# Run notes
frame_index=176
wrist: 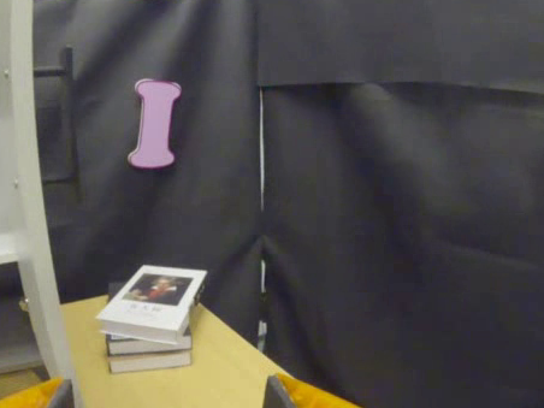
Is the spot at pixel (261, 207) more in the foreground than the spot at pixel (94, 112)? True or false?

False

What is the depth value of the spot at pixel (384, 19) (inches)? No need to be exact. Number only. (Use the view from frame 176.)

35

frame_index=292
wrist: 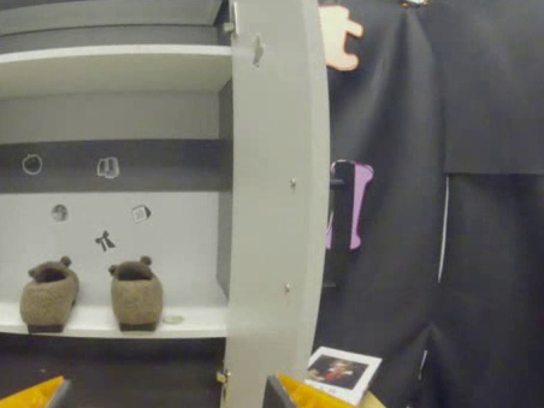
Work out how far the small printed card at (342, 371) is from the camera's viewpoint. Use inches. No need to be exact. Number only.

32

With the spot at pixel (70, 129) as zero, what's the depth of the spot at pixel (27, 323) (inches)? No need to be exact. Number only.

-12

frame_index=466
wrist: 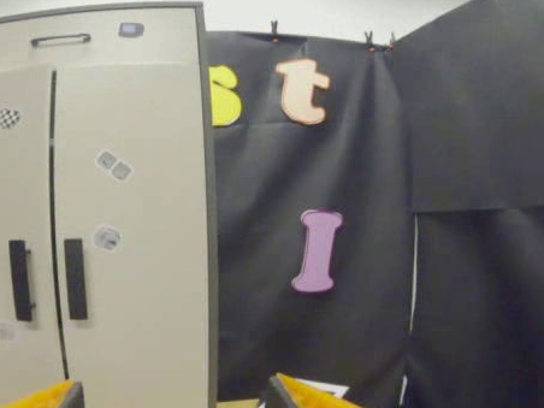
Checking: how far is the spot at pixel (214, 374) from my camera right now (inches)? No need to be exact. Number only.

24

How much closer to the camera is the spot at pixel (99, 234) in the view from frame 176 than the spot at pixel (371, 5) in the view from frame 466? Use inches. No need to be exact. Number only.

23

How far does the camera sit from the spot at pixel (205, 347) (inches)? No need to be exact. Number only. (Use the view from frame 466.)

24

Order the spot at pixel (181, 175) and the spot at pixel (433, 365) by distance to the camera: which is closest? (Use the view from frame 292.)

spot at pixel (181, 175)

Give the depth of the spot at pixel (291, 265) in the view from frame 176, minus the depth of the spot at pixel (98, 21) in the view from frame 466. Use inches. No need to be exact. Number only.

30

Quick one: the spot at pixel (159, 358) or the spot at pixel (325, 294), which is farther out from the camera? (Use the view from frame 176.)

spot at pixel (325, 294)

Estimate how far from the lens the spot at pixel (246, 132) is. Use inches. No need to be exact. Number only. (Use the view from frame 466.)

51

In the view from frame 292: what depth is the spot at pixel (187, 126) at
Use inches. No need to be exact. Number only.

31

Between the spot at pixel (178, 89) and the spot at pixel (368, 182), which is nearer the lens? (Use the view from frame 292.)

spot at pixel (178, 89)

